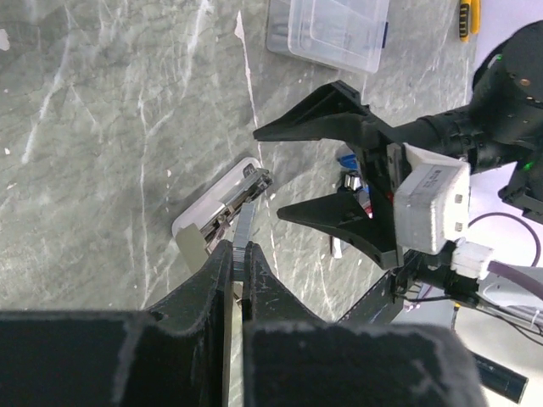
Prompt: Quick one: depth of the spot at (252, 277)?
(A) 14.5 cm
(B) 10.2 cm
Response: B

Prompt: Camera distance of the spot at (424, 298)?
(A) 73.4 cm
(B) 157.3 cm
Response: A

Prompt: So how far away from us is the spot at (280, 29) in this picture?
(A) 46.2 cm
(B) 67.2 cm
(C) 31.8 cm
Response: C

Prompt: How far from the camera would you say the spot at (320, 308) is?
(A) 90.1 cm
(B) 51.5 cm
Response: B

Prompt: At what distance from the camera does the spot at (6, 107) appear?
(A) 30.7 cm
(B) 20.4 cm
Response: B

